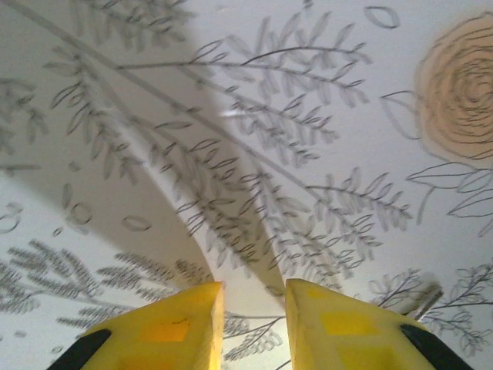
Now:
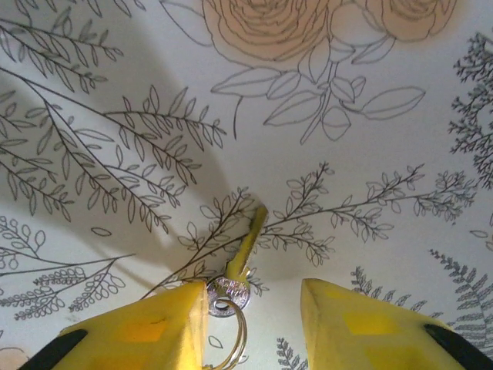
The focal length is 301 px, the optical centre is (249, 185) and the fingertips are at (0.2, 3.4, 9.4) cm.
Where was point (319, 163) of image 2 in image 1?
[491, 257]
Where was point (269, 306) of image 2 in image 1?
out of view
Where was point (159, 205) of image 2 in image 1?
[332, 275]
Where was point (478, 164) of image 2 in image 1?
out of view
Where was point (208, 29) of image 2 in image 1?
[417, 125]
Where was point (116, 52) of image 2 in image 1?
[332, 136]
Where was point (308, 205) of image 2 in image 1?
[473, 295]
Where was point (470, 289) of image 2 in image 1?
out of view
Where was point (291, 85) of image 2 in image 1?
[482, 182]
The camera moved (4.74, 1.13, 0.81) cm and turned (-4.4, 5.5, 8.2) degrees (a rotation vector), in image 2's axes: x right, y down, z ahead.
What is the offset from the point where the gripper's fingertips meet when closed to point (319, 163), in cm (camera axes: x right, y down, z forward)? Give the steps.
In image 1: (491, 257)
Lens distortion: small
Without the rotation = (491, 257) rotated by (4.4, -5.5, -8.2) degrees = (450, 199)
Shift in x = 450 − 319 = 131 px
Pixels from centre = 450 − 249 = 201 px
Depth = (focal length × move right − pixels from centre × move ahead) / shift = (301 × 4.74 − 201 × 0.81) / 131 = (1426.74 − 162.81) / 131 = 1263.93 / 131 = 9.6 cm
Right of the camera = (x − centre x) × depth / focal length = (319 − 249) × 9.6 / 301 = 2.2 cm
Down from the camera = (y − centre y) × depth / focal length = (163 − 185) × 9.6 / 301 = -0.7 cm
Offset = (right, down, depth) − fingertips = (2.2, -0.7, 9.6) − (0.2, 3.4, 9.4) = (2.0, -4.1, 0.2) cm
If I closed now, would that point be between the fingertips? no
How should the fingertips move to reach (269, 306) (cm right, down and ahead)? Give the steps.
In image 1: out of view, so can't triangulate
Depth by eye ≈ 10.4 cm
Right of the camera = (x − centre x) × depth / focal length = (269 − 249) × 10.4 / 301 = 0.7 cm
Down from the camera = (y − centre y) × depth / focal length = (306 − 185) × 10.4 / 301 = 4.2 cm
Offset = (right, down, depth) − fingertips = (0.7, 4.2, 10.4) − (0.2, 3.4, 9.4) = (0.5, 0.8, 1.0) cm
If I closed now, would that point be between the fingertips? maybe
